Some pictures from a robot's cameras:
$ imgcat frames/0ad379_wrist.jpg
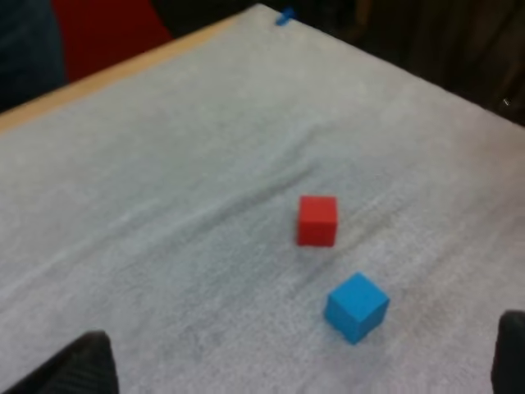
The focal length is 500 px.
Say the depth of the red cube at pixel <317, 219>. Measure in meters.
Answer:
approximately 0.537 m
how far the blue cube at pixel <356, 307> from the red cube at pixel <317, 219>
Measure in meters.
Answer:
approximately 0.115 m
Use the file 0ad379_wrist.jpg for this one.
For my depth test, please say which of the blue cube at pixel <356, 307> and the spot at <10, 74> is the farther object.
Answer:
the spot at <10, 74>
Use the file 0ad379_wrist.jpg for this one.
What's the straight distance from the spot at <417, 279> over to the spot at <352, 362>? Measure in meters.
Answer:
approximately 0.128 m
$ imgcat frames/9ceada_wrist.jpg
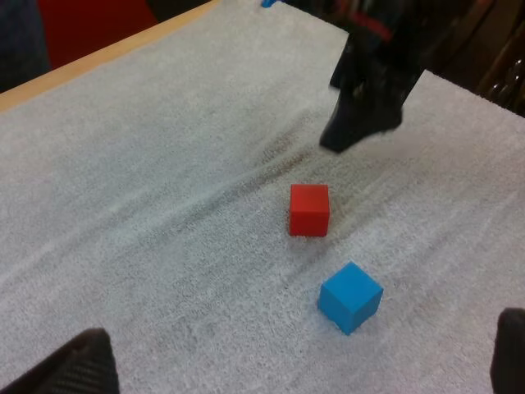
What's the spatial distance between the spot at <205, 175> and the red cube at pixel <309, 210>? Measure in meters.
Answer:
approximately 0.167 m
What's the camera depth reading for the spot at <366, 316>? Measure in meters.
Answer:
approximately 0.475 m
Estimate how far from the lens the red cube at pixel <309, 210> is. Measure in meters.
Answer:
approximately 0.521 m
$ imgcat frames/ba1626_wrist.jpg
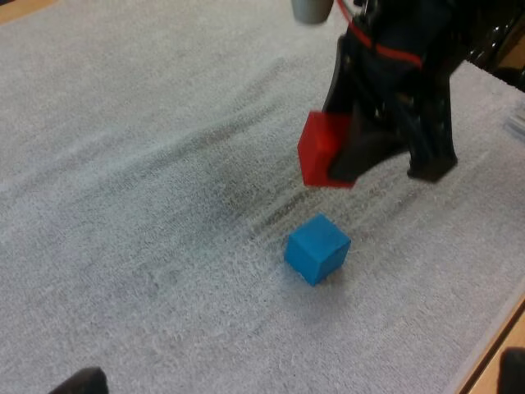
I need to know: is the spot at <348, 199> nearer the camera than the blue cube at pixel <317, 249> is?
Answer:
nope
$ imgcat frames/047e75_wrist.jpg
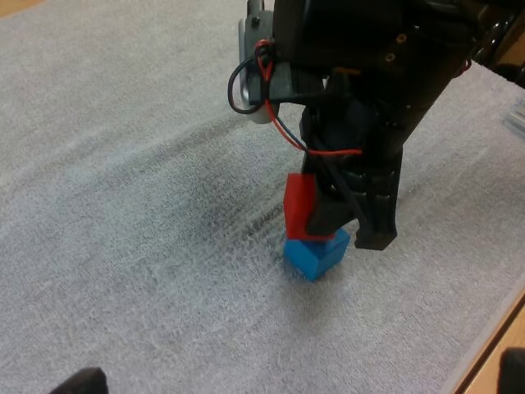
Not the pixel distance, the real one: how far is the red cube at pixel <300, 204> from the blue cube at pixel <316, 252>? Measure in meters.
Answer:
approximately 0.070 m
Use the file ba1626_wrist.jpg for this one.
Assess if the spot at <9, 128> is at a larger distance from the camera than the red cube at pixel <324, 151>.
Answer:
yep
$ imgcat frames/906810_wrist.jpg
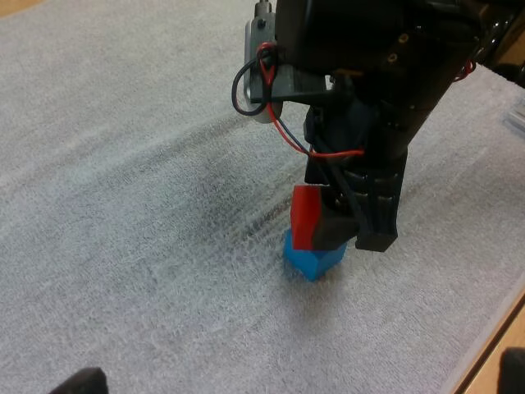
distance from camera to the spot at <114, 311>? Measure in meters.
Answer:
approximately 0.434 m
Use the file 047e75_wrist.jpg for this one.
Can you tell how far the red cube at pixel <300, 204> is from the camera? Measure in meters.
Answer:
approximately 0.382 m
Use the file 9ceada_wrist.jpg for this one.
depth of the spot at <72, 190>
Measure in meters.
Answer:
approximately 0.604 m
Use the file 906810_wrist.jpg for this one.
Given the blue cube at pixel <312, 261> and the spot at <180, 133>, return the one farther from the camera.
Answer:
the spot at <180, 133>
